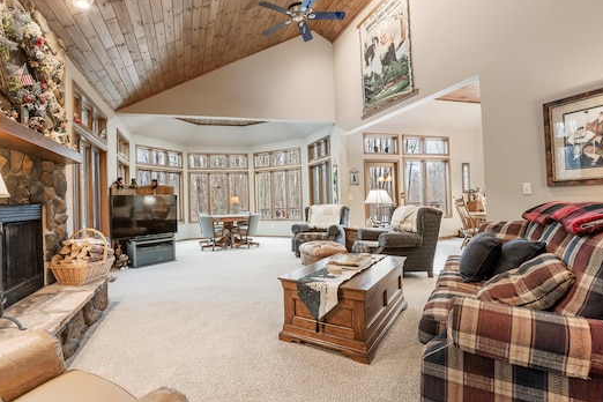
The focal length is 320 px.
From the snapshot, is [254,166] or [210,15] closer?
[210,15]

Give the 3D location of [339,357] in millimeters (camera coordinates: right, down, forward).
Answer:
(242, 1041, 2113)

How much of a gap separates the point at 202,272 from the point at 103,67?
10.4 ft

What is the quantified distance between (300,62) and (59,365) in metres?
7.28

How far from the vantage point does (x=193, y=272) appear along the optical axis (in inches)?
192

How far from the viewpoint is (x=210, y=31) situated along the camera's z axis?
5.01 metres

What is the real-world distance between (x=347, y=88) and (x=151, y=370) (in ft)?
21.3

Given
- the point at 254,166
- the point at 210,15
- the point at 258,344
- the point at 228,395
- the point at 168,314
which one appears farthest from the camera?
the point at 254,166

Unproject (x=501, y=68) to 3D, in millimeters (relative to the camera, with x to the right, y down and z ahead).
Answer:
(2184, -1445, 3794)

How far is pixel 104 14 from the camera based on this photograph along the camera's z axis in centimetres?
324

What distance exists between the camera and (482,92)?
4024mm

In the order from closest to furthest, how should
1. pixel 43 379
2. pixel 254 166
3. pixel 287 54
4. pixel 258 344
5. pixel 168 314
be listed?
pixel 43 379 → pixel 258 344 → pixel 168 314 → pixel 287 54 → pixel 254 166

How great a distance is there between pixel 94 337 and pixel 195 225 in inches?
294

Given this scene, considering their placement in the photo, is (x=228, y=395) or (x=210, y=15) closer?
(x=228, y=395)

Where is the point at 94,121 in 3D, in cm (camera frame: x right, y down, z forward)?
(-332, -126, 495)

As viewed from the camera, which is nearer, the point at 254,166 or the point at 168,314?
the point at 168,314

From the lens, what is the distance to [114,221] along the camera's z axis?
17.0ft

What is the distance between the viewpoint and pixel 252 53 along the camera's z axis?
6.90 metres

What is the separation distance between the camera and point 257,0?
502cm

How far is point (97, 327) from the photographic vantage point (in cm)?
260

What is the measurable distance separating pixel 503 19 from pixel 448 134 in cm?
537

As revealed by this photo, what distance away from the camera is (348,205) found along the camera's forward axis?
742 centimetres

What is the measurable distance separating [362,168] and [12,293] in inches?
264
